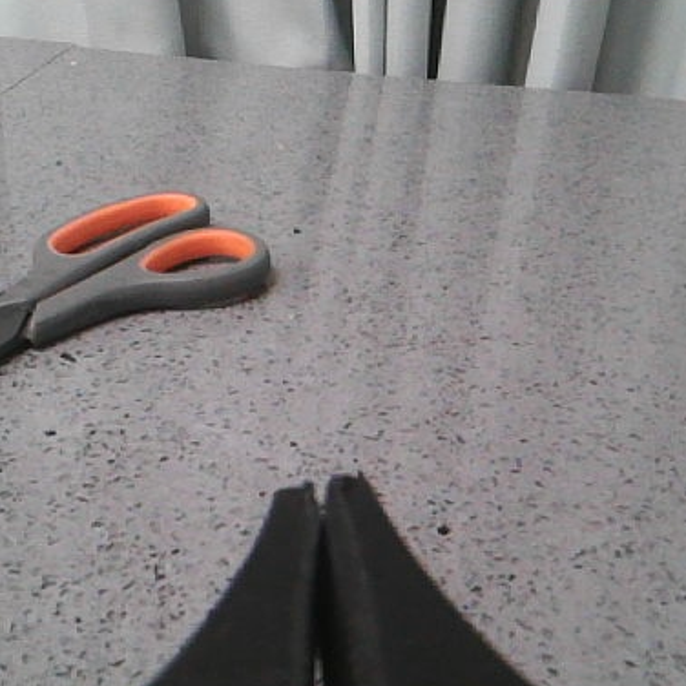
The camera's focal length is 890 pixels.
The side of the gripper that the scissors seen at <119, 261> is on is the left.
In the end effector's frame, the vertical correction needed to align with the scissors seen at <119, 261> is 26 mm down.
